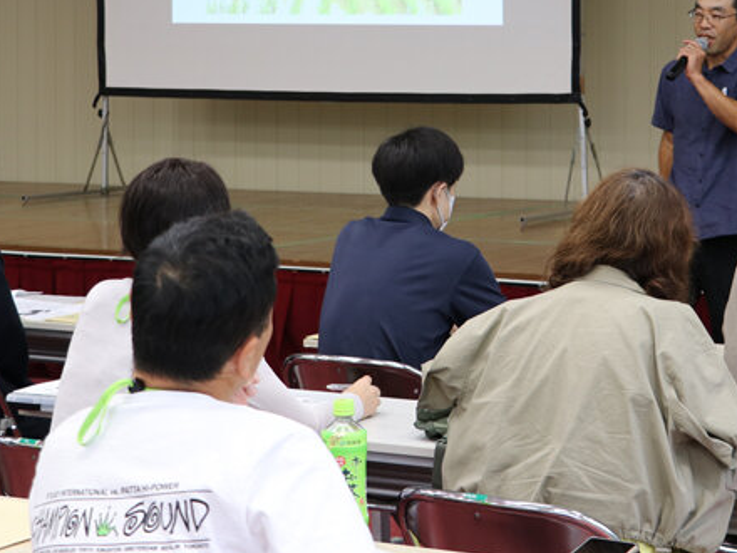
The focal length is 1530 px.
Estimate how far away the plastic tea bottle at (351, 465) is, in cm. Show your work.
Edge pixels: (336, 397), (368, 522)
True span ~ 19.1 cm
Span in pixels = sqrt((368 - 336)**2 + (522 - 397)**2) = 129 px
Distance = focal length * true span / span in pixels = 1530 * 19.1 / 129 = 226.5 cm
